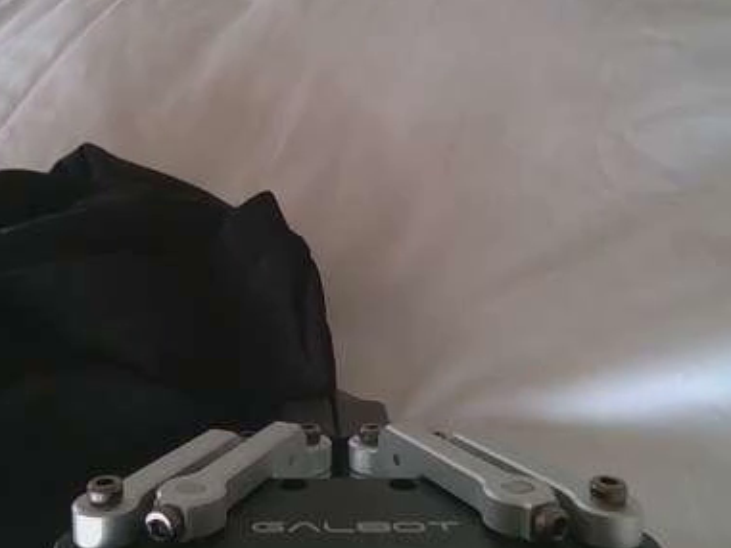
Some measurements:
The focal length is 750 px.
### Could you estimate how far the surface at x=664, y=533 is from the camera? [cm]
18.2

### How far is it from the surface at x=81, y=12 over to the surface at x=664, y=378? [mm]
447

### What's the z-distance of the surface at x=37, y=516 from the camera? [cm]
19.6

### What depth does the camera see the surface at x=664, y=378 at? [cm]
21.0

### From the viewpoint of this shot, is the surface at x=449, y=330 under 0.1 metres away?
No

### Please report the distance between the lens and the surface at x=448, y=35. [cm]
33.8

